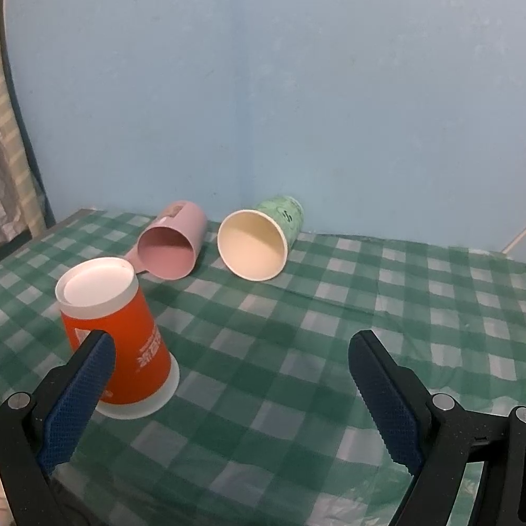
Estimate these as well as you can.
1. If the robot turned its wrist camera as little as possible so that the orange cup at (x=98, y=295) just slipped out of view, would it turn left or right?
right
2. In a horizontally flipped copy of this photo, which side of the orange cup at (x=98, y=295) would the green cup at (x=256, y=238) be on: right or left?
left
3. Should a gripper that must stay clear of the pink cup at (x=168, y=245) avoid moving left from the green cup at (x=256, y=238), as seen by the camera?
yes
